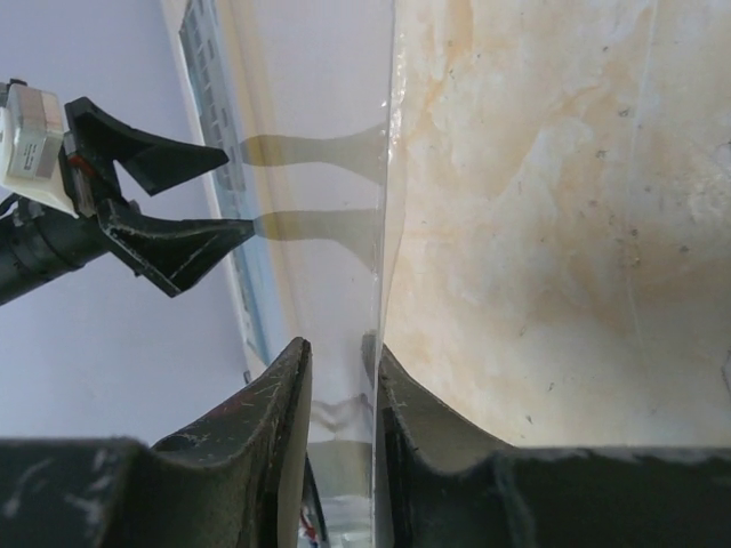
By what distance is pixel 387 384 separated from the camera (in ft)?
0.344

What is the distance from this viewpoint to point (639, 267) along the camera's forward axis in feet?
0.353

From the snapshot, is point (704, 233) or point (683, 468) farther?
point (704, 233)

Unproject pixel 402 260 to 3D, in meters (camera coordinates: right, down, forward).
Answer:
(0.015, -0.006, 0.209)

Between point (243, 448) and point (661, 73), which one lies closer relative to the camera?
point (243, 448)

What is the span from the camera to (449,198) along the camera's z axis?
0.167 m

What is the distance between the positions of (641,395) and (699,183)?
5.0cm

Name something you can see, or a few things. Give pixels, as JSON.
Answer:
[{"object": "clear pane", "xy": [345, 91]}]

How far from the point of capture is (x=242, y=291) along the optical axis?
63.2cm

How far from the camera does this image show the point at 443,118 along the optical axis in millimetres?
159

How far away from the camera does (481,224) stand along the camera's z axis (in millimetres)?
154

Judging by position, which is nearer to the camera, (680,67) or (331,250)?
(680,67)

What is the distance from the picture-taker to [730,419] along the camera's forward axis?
0.097 m

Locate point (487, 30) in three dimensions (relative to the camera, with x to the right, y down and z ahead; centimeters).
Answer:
(3.2, -6.5, 13.2)

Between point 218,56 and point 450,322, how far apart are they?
1.180 ft

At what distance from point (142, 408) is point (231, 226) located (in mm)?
548

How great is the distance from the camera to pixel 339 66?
0.222 meters

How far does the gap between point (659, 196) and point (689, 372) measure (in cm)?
3.7
